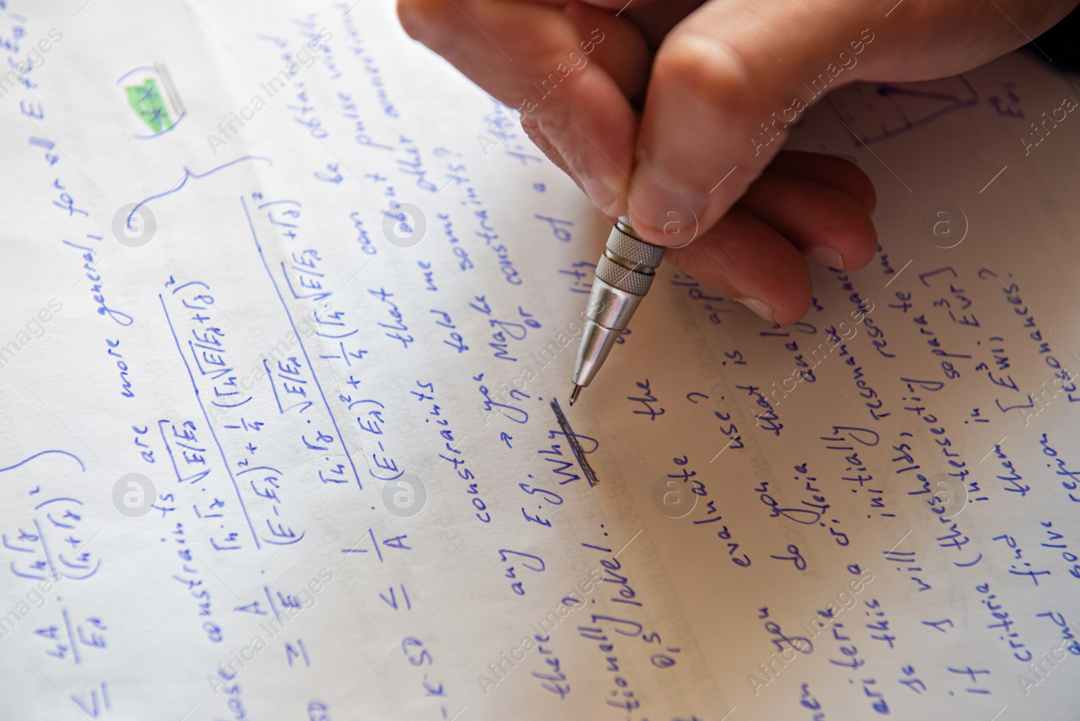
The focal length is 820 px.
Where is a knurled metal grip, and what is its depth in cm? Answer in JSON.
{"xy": [629, 260], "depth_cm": 14.5}
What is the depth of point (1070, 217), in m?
0.167
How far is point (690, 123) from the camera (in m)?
0.119
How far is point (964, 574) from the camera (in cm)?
14.7
